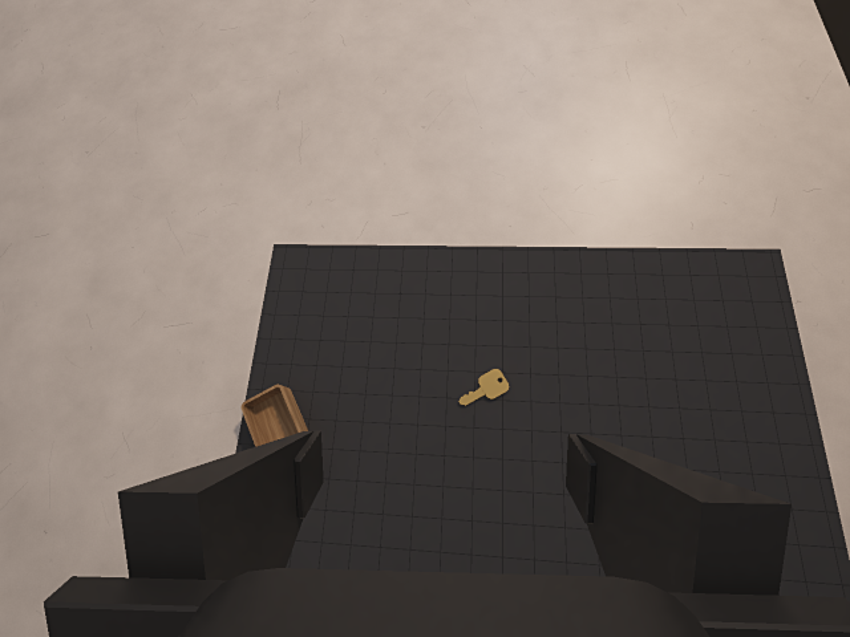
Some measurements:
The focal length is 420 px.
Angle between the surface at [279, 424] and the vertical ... 90°
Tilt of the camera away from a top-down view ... 19°
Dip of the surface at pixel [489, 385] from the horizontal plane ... 1°
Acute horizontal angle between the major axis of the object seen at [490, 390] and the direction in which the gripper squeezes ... 29°
